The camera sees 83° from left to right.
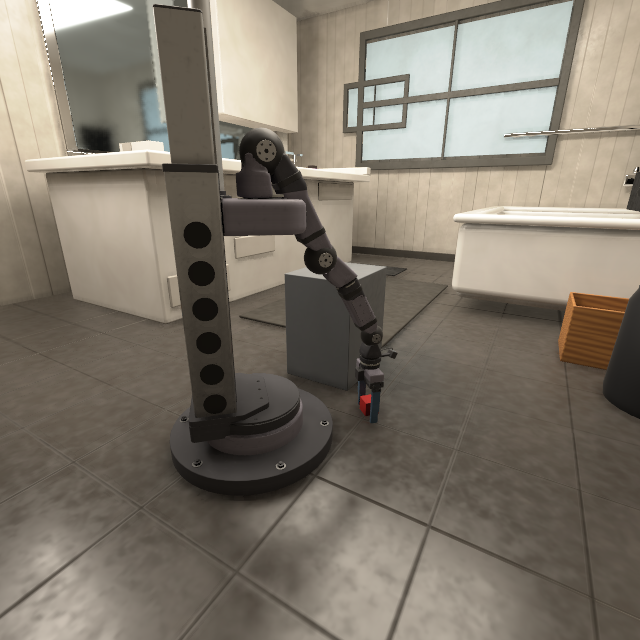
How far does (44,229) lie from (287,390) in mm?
2439

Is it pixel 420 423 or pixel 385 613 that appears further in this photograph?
pixel 420 423

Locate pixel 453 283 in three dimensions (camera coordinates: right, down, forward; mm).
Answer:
(833, -228, 2253)

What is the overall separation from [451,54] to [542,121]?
109.2 centimetres

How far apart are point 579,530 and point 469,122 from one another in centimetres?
379.6

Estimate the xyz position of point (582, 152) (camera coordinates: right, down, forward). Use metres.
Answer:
(2.355, -1.503, 3.239)

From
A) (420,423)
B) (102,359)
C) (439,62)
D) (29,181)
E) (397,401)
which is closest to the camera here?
(420,423)

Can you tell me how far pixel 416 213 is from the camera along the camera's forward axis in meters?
4.121

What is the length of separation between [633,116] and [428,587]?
400.9 cm

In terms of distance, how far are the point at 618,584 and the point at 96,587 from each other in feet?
3.258

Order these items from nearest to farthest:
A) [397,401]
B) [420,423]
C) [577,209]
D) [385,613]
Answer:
1. [385,613]
2. [420,423]
3. [397,401]
4. [577,209]

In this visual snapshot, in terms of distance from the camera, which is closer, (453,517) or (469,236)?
(453,517)

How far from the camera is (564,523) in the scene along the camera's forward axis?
81.9 centimetres

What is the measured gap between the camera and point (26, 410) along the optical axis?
1232 mm

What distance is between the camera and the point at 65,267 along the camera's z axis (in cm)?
265.3

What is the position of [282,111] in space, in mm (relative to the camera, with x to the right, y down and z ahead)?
(-388, -2159, 3738)

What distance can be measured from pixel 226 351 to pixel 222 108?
2969 mm

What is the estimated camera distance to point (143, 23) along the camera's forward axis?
280.1cm

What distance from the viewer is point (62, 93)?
7.956 feet

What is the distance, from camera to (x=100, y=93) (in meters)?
2.627

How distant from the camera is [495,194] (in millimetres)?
3673

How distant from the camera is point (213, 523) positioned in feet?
2.671

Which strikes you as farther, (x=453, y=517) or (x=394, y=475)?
(x=394, y=475)
